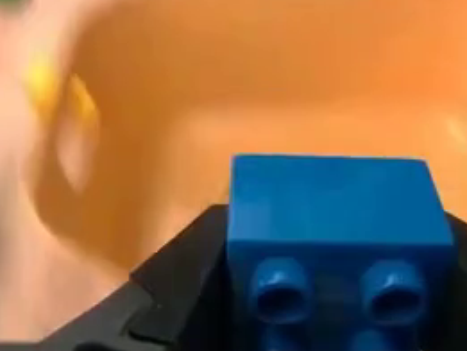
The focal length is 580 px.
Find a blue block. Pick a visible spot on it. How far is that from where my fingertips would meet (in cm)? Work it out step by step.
Where the fingertips would meet: pixel (316, 237), depth ≈ 11.0 cm
Blue block: pixel (339, 235), depth ≈ 8.0 cm
Ahead = object depth - fingertip depth = 8.0 - 11.0 = -3.0 cm
Right of the fingertips ≈ 0.0 cm
Down from the fingertips ≈ -0.5 cm
Distance = sqrt(ahead^2 + right^2 + down^2) = sqrt((-3.0)^2 + 0.0^2 + (-0.5)^2) = 3.0 cm
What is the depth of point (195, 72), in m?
0.39
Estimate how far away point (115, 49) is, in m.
0.36
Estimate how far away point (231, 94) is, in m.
0.41
